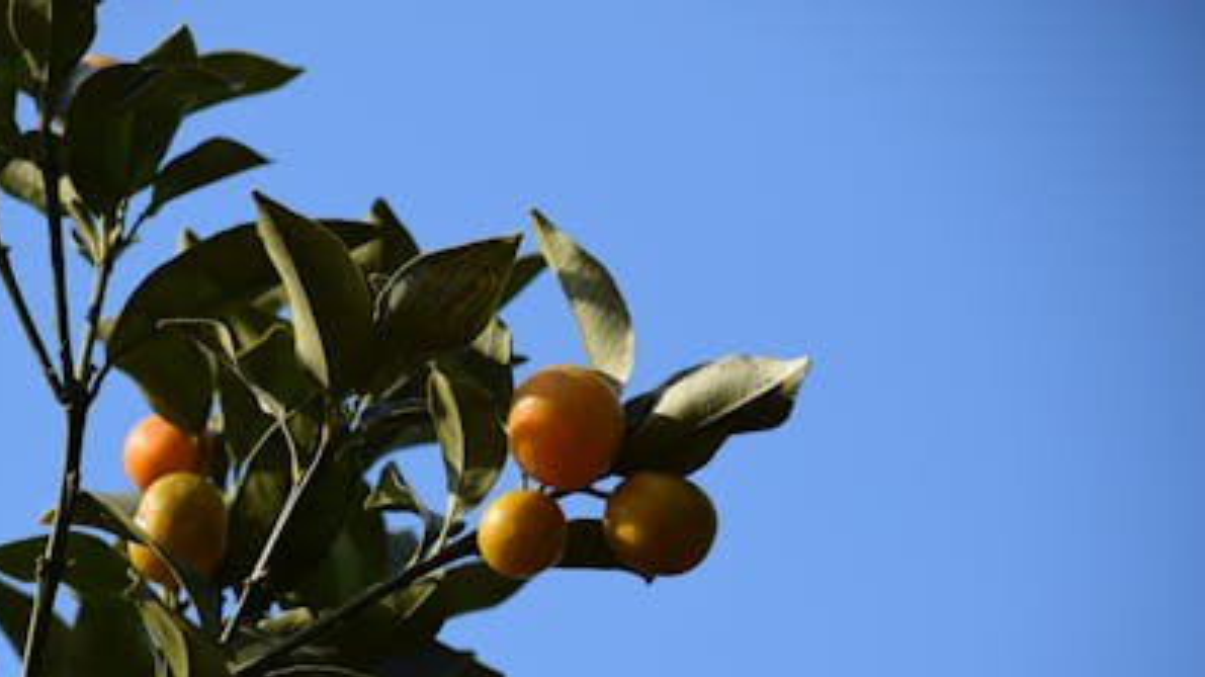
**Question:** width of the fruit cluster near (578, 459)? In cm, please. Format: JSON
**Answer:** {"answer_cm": 6.0}

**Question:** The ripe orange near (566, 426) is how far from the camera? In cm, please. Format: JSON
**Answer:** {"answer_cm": 68.4}

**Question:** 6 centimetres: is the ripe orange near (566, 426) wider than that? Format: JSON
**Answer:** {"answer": false}

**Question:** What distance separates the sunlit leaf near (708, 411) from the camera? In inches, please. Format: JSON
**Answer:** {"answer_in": 27.2}

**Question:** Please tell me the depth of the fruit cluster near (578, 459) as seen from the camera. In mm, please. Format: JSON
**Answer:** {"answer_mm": 691}

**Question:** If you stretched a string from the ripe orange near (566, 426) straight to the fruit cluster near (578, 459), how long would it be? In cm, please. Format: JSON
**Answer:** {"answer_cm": 1.1}

